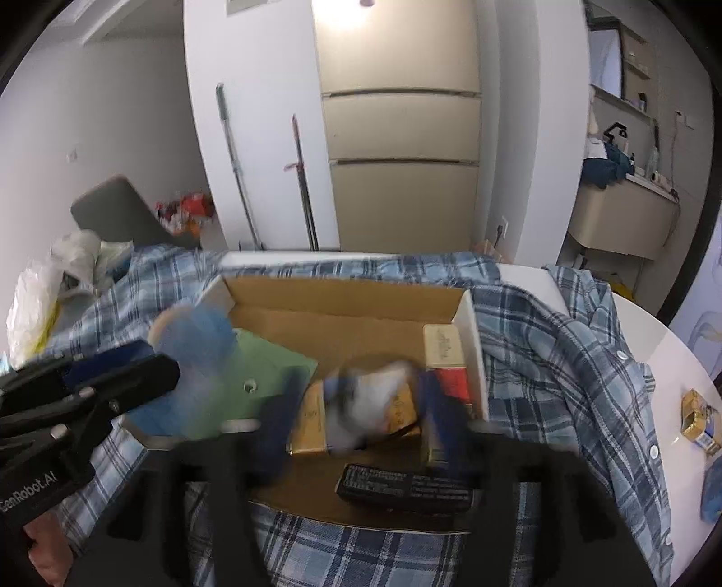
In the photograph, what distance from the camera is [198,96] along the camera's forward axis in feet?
3.53

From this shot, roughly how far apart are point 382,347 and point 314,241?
3.794ft

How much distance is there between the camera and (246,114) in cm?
117.5

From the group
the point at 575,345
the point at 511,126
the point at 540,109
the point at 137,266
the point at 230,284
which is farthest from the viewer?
the point at 511,126

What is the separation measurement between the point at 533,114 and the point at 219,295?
1.18 metres

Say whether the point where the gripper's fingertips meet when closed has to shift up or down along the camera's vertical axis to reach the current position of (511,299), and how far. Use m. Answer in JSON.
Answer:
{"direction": "up", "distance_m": 0.038}

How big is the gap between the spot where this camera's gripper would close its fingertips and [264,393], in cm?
8.2

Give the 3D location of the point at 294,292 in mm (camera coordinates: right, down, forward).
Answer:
(-61, -8, 256)

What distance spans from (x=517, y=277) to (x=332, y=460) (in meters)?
0.29

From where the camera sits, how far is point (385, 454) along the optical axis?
0.524 ft

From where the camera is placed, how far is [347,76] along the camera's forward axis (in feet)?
2.19

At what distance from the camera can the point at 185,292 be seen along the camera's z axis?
12.29 inches

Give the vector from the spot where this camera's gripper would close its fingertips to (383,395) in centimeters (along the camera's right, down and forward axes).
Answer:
(1.4, 2.5, 4.5)

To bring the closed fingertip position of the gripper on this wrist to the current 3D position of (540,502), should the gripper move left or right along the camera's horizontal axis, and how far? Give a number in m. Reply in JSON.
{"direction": "right", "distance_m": 0.050}

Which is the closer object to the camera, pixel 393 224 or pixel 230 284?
pixel 230 284

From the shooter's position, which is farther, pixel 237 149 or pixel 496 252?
pixel 237 149

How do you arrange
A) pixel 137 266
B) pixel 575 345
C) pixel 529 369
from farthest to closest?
pixel 137 266 > pixel 529 369 > pixel 575 345

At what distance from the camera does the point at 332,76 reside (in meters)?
0.67

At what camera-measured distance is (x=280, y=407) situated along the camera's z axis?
0.295ft

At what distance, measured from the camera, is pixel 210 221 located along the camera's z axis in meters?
2.47

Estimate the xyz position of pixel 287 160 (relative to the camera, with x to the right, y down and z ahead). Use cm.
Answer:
(-40.0, -77.7, 134.8)

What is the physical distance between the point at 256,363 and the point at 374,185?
86.7cm

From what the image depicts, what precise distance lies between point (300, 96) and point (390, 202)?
0.81 m

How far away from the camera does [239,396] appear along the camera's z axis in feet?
0.55

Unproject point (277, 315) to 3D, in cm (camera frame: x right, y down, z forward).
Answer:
(-8.1, 1.4, 26.6)

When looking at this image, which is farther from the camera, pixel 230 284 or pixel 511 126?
pixel 511 126

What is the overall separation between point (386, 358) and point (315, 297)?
87 mm
